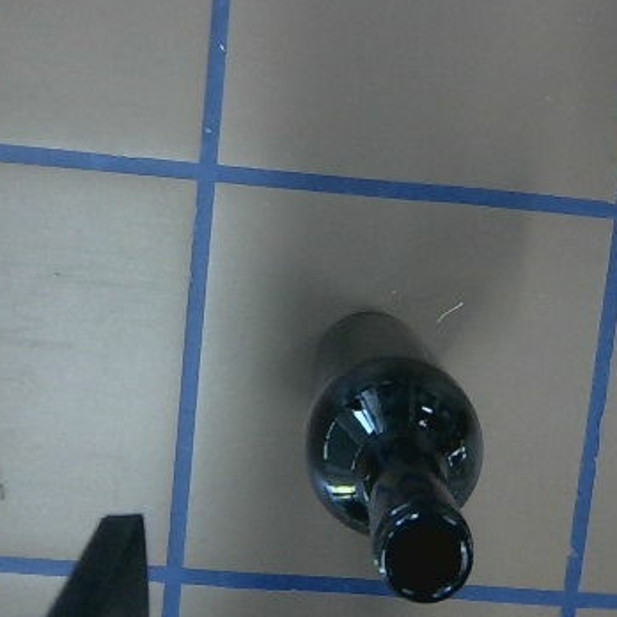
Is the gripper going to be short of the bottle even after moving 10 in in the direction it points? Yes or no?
no

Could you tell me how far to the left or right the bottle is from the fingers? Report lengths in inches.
Approximately 0.5 in to the right.

